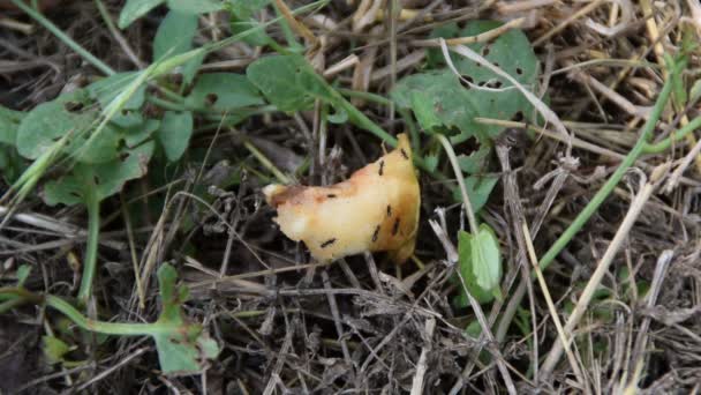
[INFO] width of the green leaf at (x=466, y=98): 30 mm.
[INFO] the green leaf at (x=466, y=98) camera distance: 299 mm.
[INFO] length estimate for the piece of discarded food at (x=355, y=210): 34 mm.
